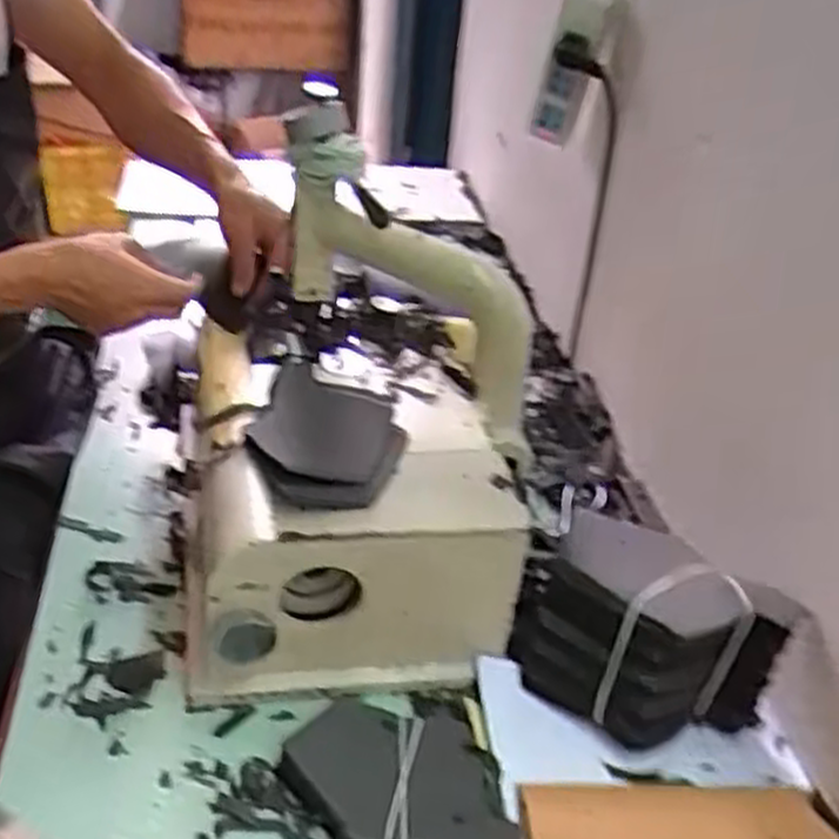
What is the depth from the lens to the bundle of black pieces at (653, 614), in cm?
66.2
